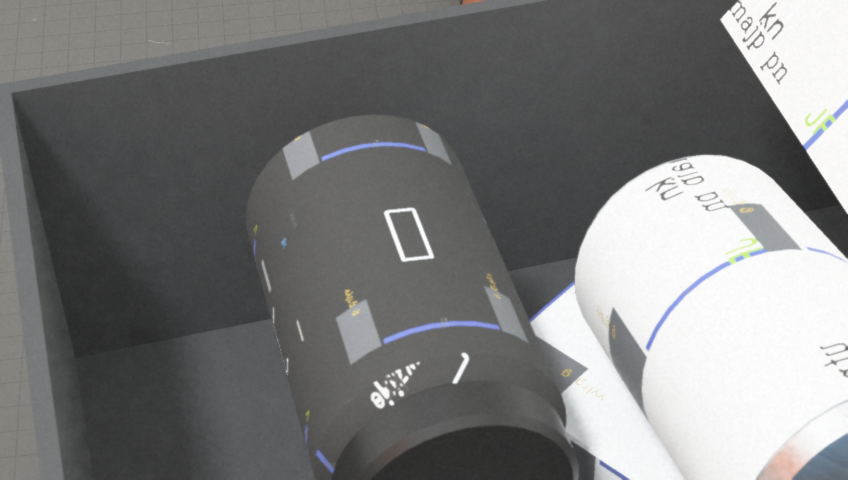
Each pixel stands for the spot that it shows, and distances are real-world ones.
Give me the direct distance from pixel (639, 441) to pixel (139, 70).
18.5 cm
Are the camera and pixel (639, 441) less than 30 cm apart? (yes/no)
no
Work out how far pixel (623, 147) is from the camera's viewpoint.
58.3 cm
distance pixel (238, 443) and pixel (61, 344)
7.6 cm
